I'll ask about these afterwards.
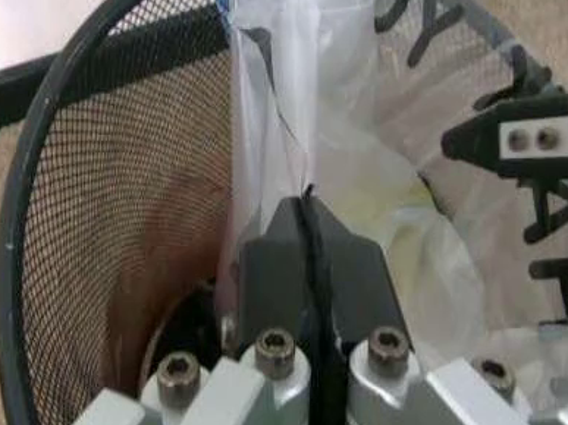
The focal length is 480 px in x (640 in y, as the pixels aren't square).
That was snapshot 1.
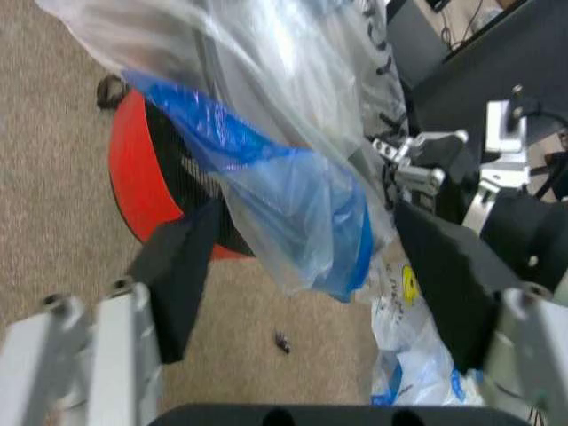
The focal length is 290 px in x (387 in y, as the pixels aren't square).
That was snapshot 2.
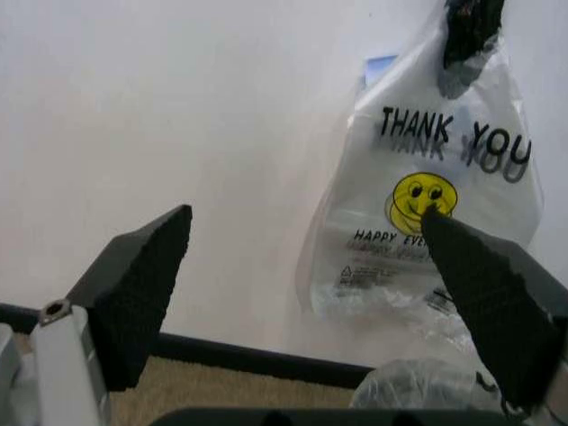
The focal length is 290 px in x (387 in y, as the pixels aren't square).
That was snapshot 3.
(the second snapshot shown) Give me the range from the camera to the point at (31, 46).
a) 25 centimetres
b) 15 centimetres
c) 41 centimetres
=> c
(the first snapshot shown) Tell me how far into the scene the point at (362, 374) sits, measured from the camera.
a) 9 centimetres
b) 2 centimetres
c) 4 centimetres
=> a
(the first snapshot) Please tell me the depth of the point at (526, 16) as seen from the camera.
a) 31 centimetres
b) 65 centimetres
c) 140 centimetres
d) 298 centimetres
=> b
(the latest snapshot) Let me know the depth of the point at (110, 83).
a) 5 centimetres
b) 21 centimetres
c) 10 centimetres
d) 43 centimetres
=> d
